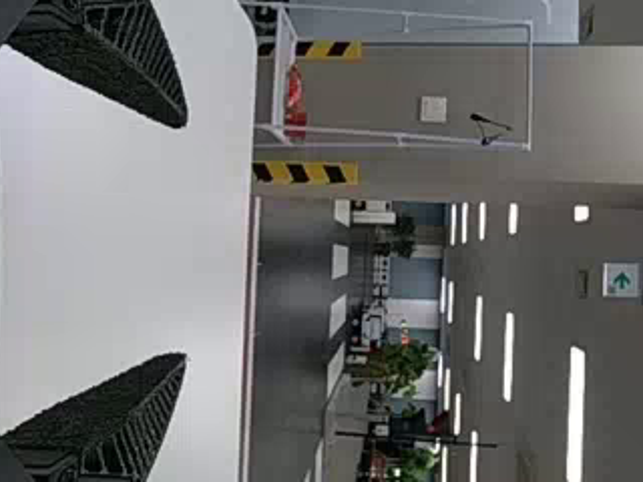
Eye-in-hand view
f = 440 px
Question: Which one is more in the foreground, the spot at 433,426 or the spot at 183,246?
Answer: The spot at 183,246.

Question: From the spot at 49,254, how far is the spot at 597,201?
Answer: 2.77 m.

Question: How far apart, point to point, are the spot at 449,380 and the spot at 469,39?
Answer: 10.71 m.

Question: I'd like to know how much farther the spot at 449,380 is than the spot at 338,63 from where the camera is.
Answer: 9.14 m.

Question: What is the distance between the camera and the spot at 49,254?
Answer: 0.29 m.

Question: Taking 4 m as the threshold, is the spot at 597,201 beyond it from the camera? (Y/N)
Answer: N.

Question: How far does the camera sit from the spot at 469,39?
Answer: 2.10 m.

